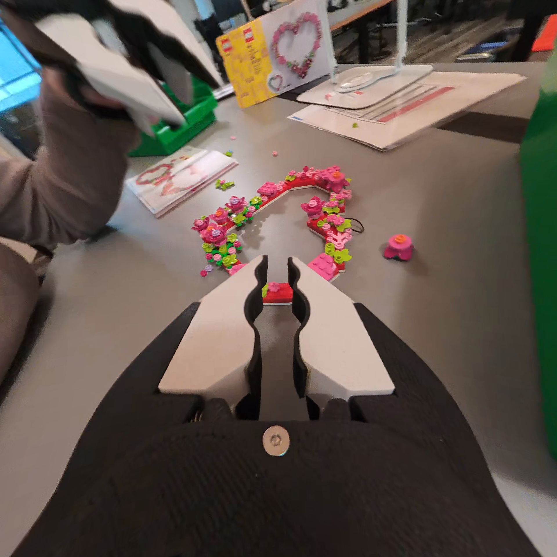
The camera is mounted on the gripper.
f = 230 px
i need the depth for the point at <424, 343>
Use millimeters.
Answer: about 148mm
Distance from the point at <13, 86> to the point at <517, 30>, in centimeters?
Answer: about 618.3cm
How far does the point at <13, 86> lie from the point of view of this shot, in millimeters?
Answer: about 3646mm
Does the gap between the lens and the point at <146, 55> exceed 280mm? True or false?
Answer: false
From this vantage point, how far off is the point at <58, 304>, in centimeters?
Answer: about 30.5cm
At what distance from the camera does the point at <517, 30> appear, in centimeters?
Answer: about 138.0cm
